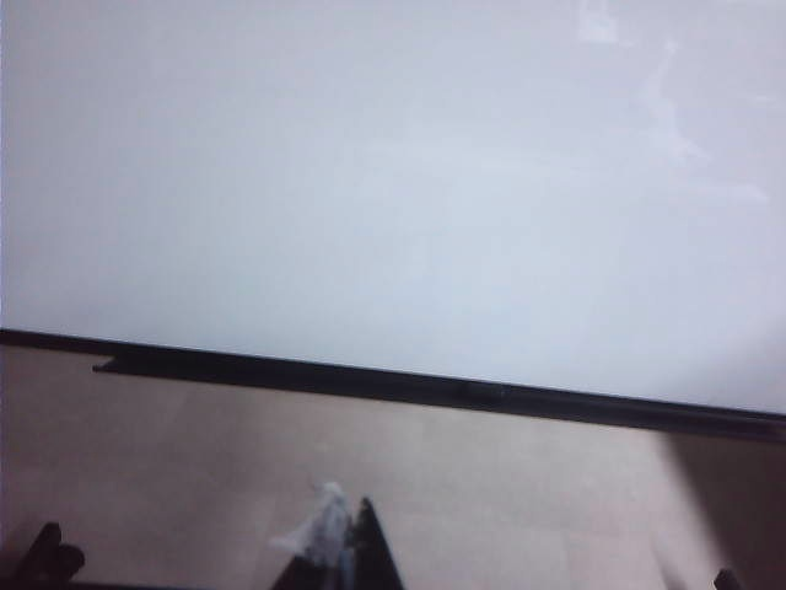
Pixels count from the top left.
The left/right displacement of the whiteboard seen at (522,191) relative to the tool tip is 0.10 m to the right.
The distance between the lens and the whiteboard seen at (522,191) is 0.42 m.
